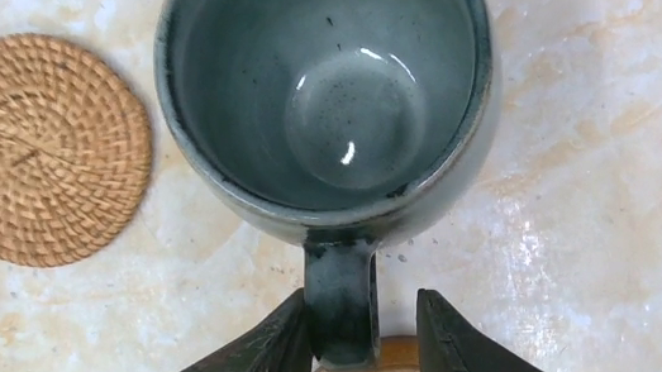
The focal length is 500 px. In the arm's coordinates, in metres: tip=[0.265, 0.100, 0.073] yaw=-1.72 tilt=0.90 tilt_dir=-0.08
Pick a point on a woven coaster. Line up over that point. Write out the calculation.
Woven coaster: pixel (63, 142)
Where the gripper would land: (367, 303)
Error right in the image ≈ -0.136 m
Error up in the image ≈ 0.062 m
Image right, in the arm's axes = (cos(yaw), sin(yaw)) = (cos(-1.72), sin(-1.72)) = (-0.149, -0.989)
Image up, in the arm's axes = (-sin(yaw), cos(yaw)) = (0.989, -0.149)
Move = error right · image right + error up · image up = -0.136 · (-0.149, -0.989) + 0.062 · (0.989, -0.149) = (0.082, 0.125) m
Target = tip + move = (0.265, 0.100) + (0.082, 0.125) = (0.347, 0.225) m
Distance to move = √(0.082² + 0.125²) = 0.149 m
Already lined up (within 0.02 m)? 0.149 ≥ 0.02, so no
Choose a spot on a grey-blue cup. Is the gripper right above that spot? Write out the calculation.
Grey-blue cup: pixel (327, 66)
Where the gripper would land: (367, 303)
Error right in the image ≈ -0.019 m
Error up in the image ≈ 0.084 m
Image right, in the arm's axes = (cos(yaw), sin(yaw)) = (cos(-1.72), sin(-1.72)) = (-0.149, -0.989)
Image up, in the arm's axes = (-sin(yaw), cos(yaw)) = (0.989, -0.149)
Move = error right · image right + error up · image up = -0.019 · (-0.149, -0.989) + 0.084 · (0.989, -0.149) = (0.086, 0.006) m
Target = tip + move = (0.265, 0.100) + (0.086, 0.006) = (0.351, 0.106) m
Distance to move = √(0.086² + 0.006²) = 0.086 m
Lined up (within 0.02 m)? 0.086 ≥ 0.02, so no
